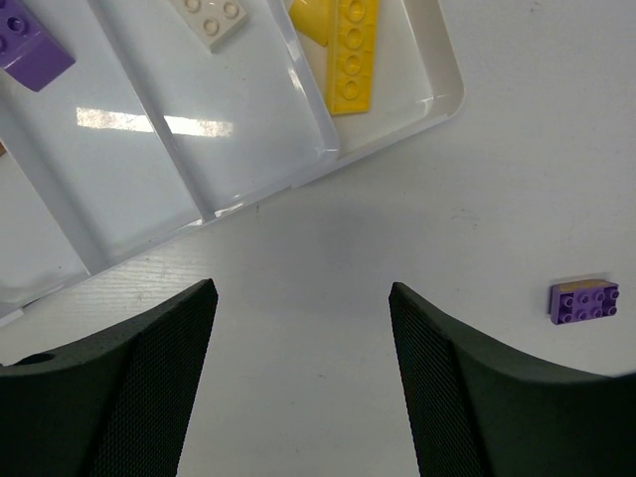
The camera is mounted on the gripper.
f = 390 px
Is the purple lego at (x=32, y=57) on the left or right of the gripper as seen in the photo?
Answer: left
